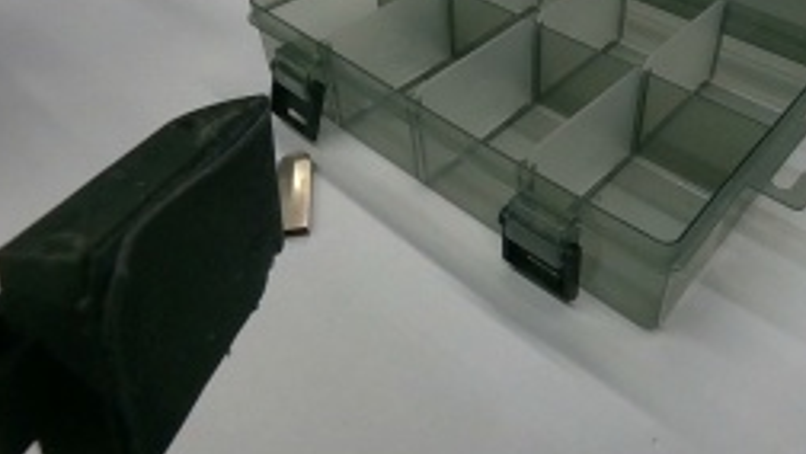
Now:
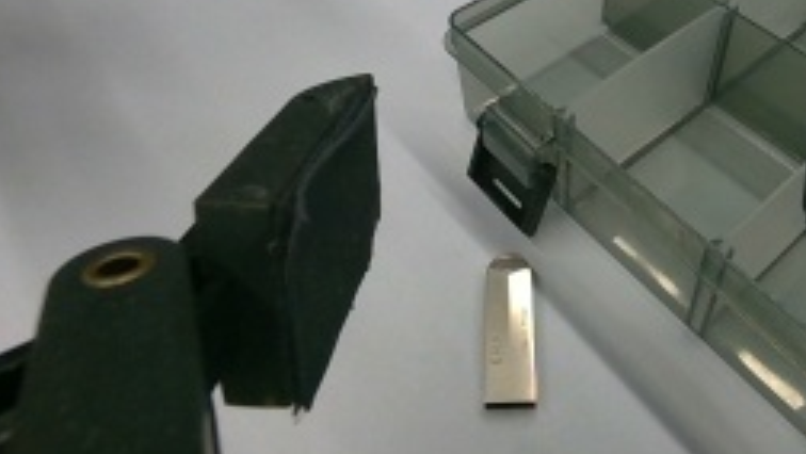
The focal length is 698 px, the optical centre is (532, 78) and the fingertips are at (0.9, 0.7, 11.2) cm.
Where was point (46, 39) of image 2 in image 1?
out of view
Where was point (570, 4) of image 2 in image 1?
out of view
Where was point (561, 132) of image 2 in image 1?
[324, 56]
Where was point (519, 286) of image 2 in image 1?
[301, 168]
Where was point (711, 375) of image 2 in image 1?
[434, 206]
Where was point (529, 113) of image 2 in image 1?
[302, 48]
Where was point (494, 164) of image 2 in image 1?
[285, 96]
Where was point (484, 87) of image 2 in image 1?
[277, 42]
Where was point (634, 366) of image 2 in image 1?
[381, 206]
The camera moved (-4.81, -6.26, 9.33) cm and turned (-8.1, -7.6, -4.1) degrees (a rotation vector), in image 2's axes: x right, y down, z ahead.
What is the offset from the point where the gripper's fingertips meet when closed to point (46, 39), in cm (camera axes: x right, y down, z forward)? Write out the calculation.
Match in image 1: out of view, so can't triangulate
Depth ≈ 25.3 cm
Right of the camera ≈ -17.8 cm
Down from the camera ≈ -1.4 cm
From the fingertips = (right, down, depth) - fingertips = (-17.8, -1.4, 25.3) - (0.9, 0.7, 11.2) = (-18.7, -2.1, 14.1) cm
Would closing now pinch that exact spot? no
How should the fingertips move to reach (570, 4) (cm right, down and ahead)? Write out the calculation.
Match in image 1: out of view, so can't triangulate
Depth ≈ 22.6 cm
Right of the camera = (x - centre x) × depth / focal length = (570 - 532) × 22.6 / 698 = 1.2 cm
Down from the camera = (y - centre y) × depth / focal length = (4 - 78) × 22.6 / 698 = -2.4 cm
From the fingertips = (right, down, depth) - fingertips = (1.2, -2.4, 22.6) - (0.9, 0.7, 11.2) = (0.3, -3.1, 11.4) cm
Would closing now pinch that exact spot? no
